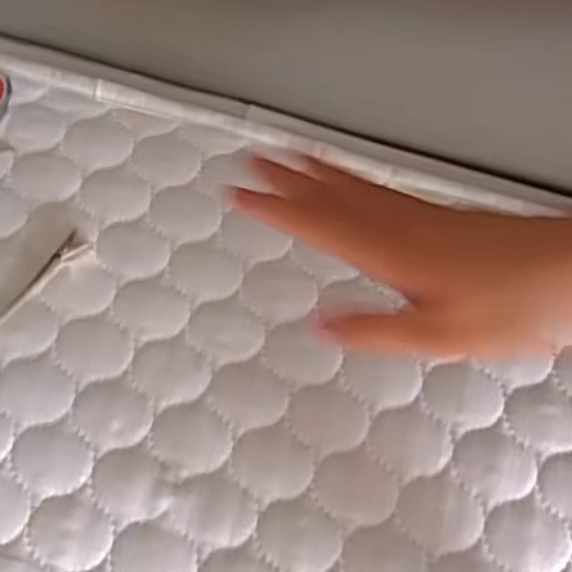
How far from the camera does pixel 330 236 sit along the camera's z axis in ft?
1.11

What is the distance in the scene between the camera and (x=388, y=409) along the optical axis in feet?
1.50

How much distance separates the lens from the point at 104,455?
0.42m

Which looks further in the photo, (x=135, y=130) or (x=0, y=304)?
(x=135, y=130)

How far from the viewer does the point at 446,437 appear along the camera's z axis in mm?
451

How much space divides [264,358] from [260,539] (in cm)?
9.5

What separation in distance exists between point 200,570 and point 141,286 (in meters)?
0.15

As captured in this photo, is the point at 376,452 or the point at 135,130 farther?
the point at 135,130

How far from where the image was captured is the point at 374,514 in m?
0.43

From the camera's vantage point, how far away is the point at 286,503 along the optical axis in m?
0.43

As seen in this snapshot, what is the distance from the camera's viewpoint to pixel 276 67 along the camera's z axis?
0.49m

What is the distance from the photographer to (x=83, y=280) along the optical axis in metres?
0.46

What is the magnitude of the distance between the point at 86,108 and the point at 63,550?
0.26 m

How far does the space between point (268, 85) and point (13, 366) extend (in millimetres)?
225

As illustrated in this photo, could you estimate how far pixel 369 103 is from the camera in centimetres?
50.1

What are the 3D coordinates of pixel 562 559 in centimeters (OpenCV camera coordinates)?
(13.3, 13.3, 42.5)

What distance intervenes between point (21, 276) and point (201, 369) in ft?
0.38

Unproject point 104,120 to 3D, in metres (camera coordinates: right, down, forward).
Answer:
(-0.114, -0.104, 0.508)

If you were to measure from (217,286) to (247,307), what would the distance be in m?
0.02

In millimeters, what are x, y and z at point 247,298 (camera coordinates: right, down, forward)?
(-22, 7, 473)

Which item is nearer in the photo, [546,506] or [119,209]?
[546,506]
